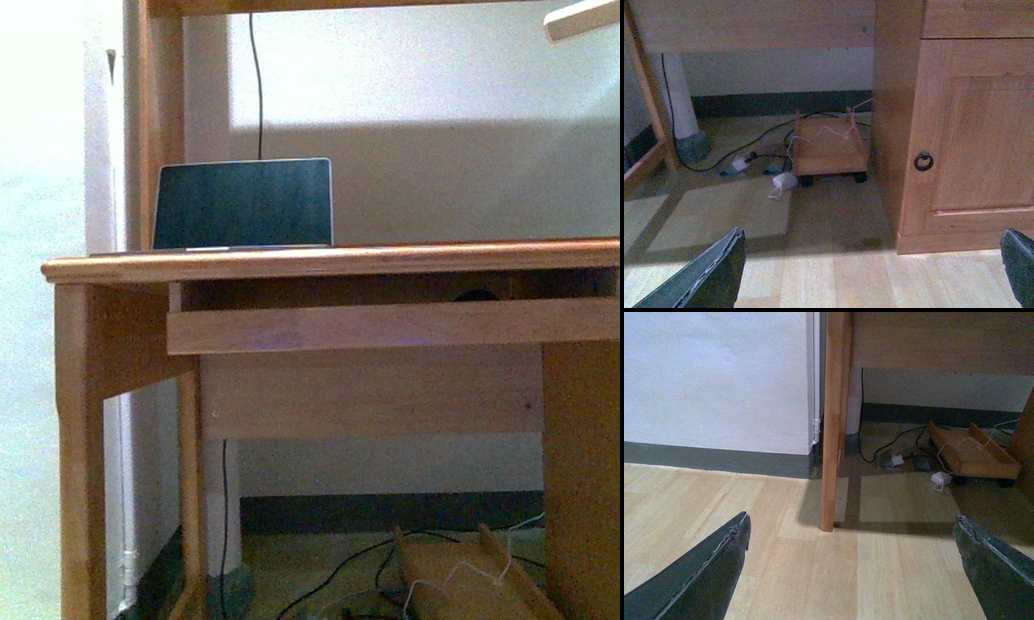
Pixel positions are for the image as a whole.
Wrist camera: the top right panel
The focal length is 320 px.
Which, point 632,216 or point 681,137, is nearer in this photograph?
point 632,216

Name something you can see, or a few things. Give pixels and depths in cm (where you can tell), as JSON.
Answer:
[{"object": "cabinet door", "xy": [1002, 142], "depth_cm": 67.4}, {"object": "small wheeled wooden stand", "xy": [830, 154]}]

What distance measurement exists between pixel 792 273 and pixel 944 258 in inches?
15.32

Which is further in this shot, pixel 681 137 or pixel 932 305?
pixel 681 137

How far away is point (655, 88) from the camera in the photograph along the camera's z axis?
3.500ft

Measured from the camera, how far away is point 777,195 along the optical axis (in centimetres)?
106.4

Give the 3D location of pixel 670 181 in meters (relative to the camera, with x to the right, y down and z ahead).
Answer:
(-0.579, 0.100, 1.166)

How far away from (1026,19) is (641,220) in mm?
1104

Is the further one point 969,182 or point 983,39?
point 969,182

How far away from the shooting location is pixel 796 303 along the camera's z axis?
2.280 ft

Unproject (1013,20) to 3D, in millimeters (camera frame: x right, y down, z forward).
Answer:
(332, -239, 555)

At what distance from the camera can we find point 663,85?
113.7 cm

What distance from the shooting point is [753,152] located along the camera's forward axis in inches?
51.71

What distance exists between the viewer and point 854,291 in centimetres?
71.4

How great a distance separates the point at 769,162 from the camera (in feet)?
4.173

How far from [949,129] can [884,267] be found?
1.225 feet

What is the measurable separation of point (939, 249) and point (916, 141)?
331 millimetres

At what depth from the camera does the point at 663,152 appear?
1.159 meters
